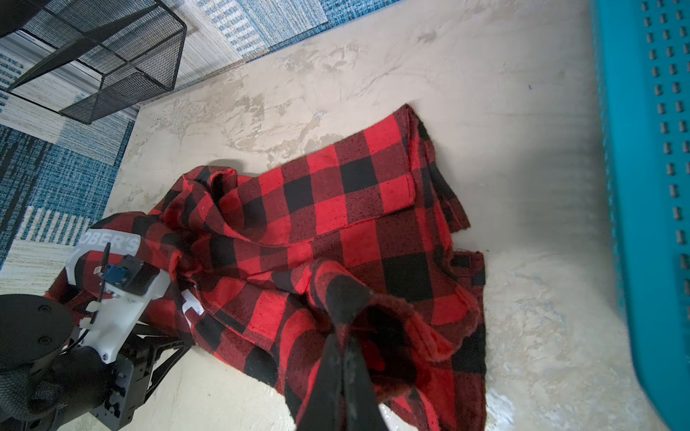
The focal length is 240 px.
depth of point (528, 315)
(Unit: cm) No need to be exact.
approximately 19 centimeters

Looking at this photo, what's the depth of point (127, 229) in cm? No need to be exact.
approximately 30 centimeters

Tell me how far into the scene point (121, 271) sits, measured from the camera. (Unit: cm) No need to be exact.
approximately 25 centimeters

